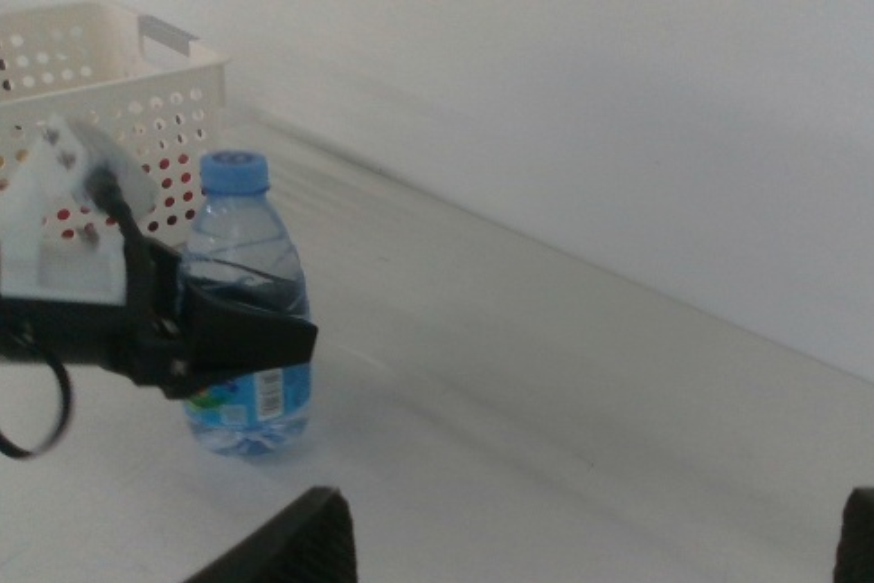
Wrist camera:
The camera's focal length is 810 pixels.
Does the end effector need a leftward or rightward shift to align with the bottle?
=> left
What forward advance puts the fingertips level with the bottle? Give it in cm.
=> approximately 29 cm
